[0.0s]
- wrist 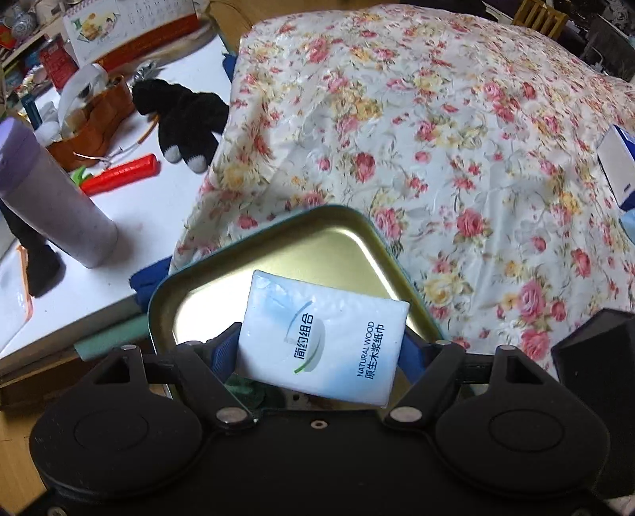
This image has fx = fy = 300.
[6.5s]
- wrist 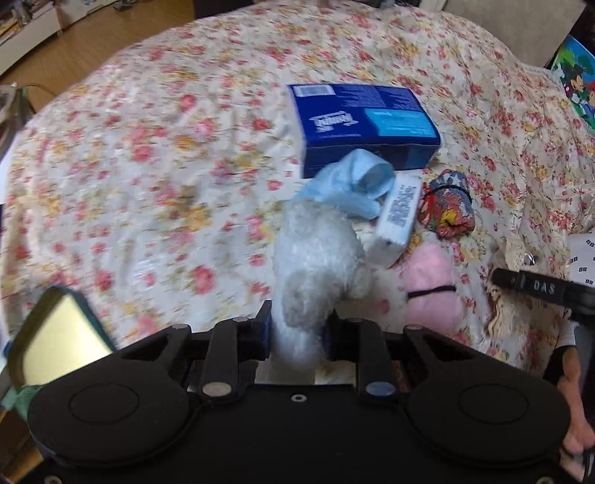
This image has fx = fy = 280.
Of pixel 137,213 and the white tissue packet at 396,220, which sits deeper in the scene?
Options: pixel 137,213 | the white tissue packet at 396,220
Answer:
pixel 137,213
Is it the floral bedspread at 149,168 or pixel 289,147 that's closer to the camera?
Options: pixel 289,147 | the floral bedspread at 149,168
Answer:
the floral bedspread at 149,168
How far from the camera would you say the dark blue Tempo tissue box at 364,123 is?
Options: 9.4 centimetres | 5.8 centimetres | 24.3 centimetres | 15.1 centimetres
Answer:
24.3 centimetres
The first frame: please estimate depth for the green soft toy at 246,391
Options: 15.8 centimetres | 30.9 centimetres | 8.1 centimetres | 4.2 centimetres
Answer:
15.8 centimetres
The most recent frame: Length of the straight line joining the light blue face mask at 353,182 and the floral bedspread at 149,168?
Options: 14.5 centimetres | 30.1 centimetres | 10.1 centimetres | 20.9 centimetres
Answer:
20.9 centimetres
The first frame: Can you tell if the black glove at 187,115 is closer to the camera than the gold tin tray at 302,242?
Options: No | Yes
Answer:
No
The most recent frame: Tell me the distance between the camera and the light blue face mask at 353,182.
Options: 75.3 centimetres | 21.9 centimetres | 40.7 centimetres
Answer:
21.9 centimetres
